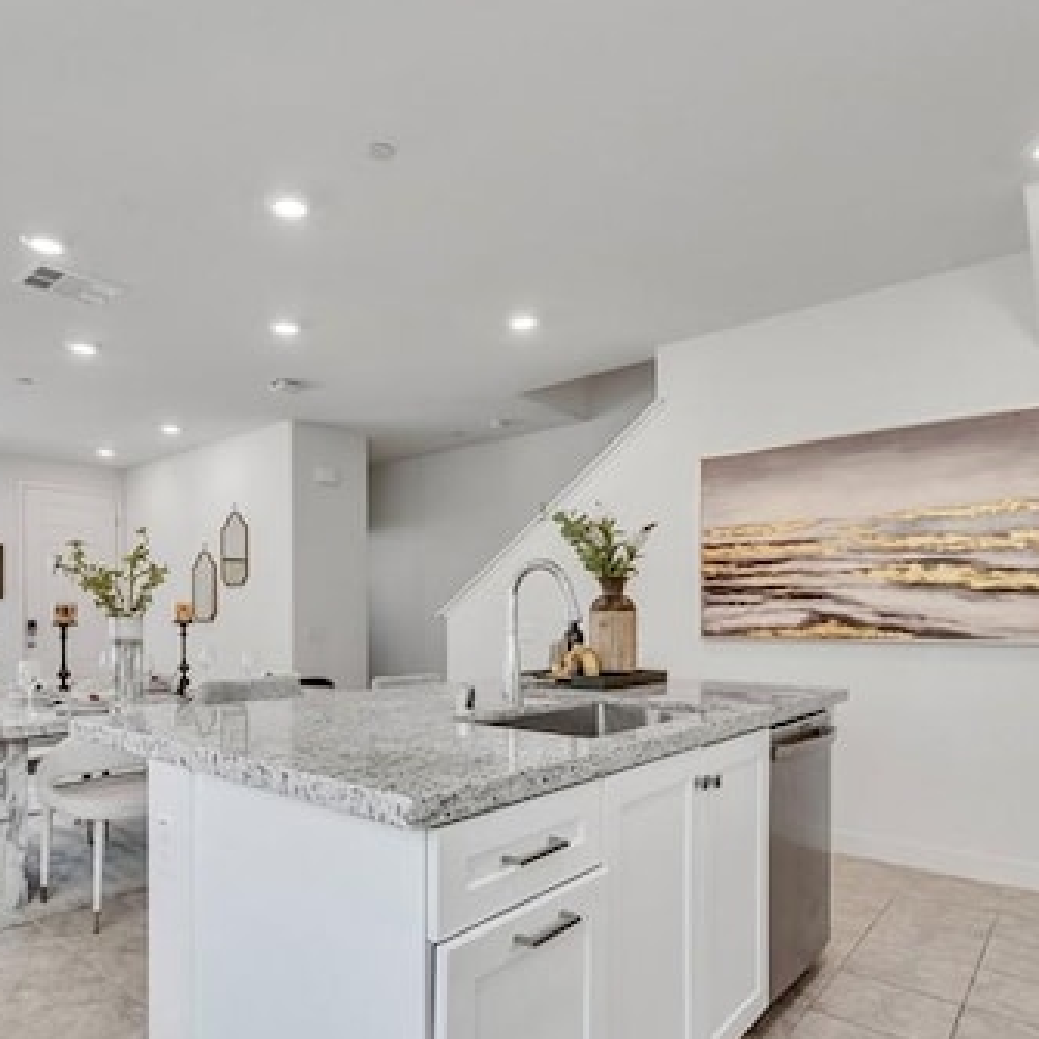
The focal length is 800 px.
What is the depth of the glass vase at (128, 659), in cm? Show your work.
Endpoints: (125, 616), (130, 703)
Actual span ≈ 38.4 cm
Span in the image = √((130 − 125)² + (703 − 616)²) = 87 px
Distance from the camera = focal length × actual span / span in the image = 800 × 38.4 / 87 = 353.1 cm
